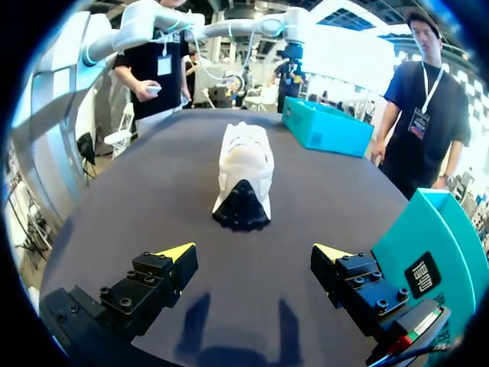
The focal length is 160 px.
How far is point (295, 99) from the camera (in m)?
0.74
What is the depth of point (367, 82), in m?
0.99
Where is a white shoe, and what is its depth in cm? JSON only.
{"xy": [247, 164], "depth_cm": 19.5}
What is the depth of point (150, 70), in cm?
54.2
